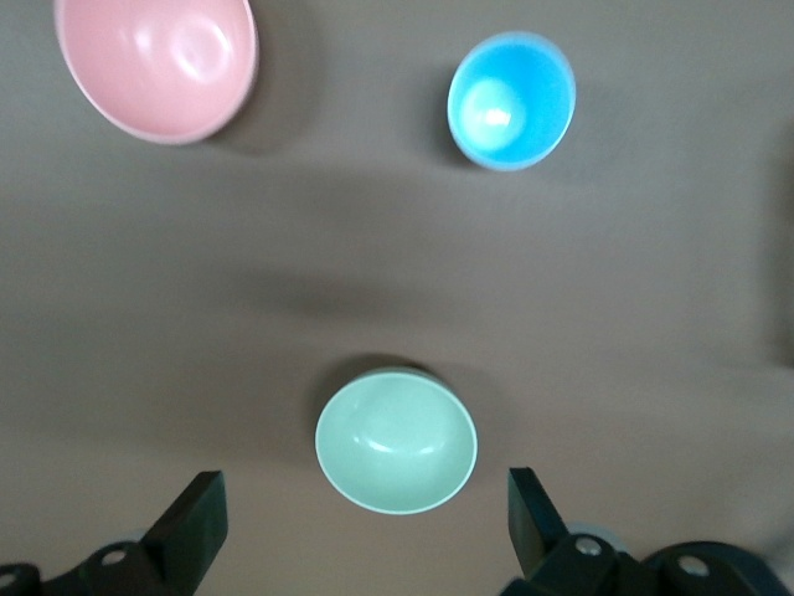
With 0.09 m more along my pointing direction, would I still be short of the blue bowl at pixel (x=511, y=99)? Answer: Yes.
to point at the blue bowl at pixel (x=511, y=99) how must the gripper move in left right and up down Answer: 0.095 m to the right, then 0.184 m up.
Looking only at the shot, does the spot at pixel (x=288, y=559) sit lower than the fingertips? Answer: Yes.
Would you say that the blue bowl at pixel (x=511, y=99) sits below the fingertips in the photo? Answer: No.
